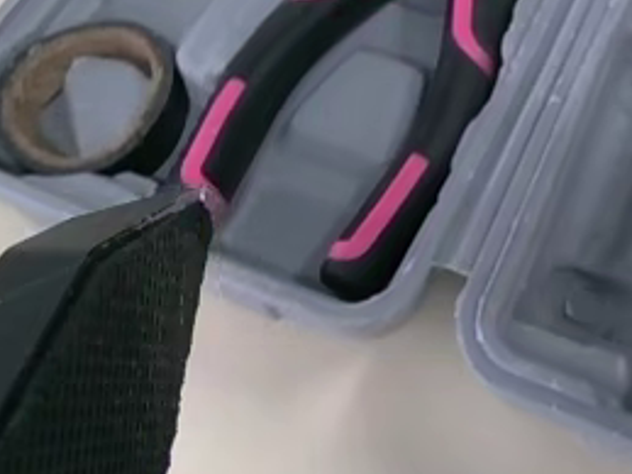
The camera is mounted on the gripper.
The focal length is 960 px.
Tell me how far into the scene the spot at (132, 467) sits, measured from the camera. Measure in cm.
The depth is 8.4 cm.

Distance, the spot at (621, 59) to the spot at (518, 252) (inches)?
About 2.2 in, straight-line.

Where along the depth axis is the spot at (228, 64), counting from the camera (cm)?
About 22.2 cm from the camera.

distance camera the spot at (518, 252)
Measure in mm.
That's 184 mm.

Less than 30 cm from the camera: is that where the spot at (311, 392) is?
yes

